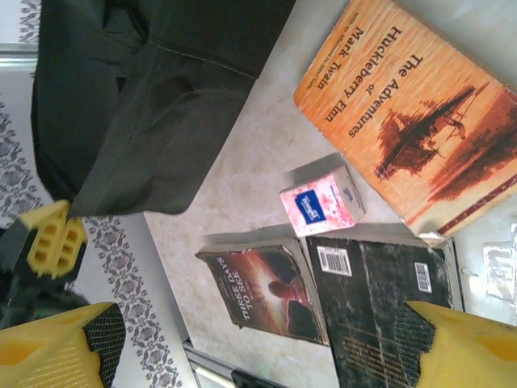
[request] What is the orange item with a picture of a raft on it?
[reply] A book
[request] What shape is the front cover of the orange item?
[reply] Rectangular
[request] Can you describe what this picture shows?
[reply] Several worn books and a small pink and white packet lie on a pale surface, with dark fabric at the upper left and yellow and black gripper parts at the lower edge.
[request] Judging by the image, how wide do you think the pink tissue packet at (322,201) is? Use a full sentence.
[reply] The width across the pink tissue packet at (322,201) works out to 52 mm.
